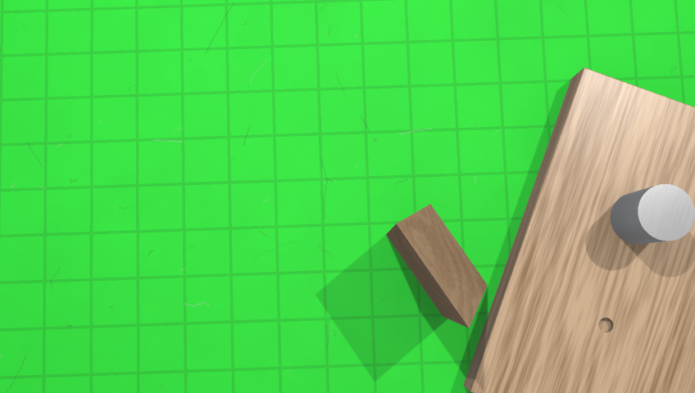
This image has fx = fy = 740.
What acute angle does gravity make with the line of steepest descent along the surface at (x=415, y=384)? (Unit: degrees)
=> 90°
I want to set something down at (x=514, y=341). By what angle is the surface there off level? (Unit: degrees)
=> 0°
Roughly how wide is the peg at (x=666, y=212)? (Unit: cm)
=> 3 centimetres
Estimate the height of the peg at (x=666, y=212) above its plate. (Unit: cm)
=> 4 centimetres
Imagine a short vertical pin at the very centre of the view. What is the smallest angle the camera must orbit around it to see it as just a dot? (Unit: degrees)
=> 6°
